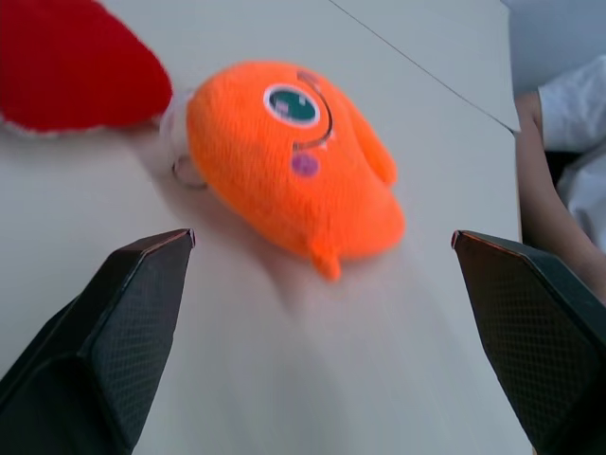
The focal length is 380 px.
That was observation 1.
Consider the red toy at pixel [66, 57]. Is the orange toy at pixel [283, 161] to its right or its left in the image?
right
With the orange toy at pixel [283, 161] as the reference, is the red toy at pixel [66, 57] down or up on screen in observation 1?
up
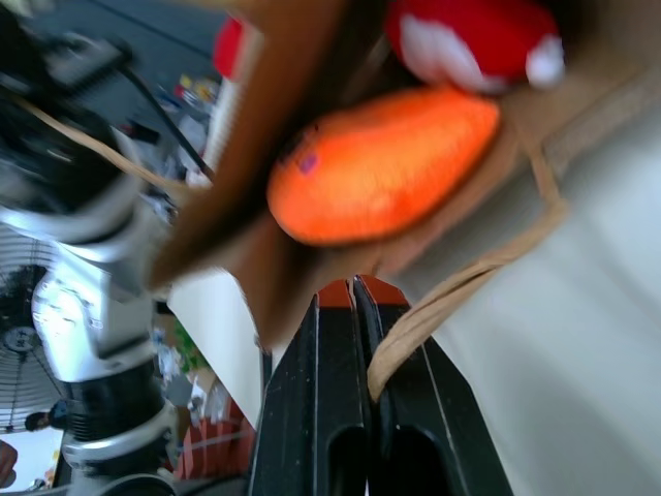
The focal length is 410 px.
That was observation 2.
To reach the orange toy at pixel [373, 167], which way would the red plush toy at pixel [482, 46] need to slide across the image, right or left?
left
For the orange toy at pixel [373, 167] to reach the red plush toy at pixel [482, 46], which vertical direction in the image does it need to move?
up
